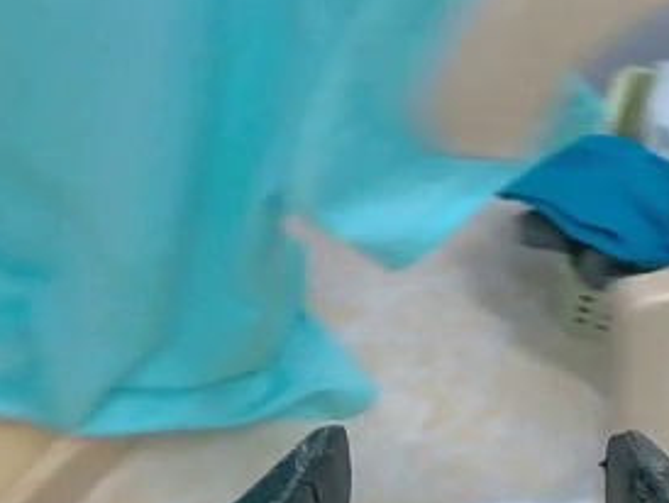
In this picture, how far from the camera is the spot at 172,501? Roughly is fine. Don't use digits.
Six hundred twenty-one millimetres
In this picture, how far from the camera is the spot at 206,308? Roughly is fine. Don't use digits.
Five hundred forty-eight millimetres
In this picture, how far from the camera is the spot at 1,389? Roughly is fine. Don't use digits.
Six hundred forty-eight millimetres
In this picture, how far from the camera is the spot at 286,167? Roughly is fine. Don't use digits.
Four hundred twenty-eight millimetres
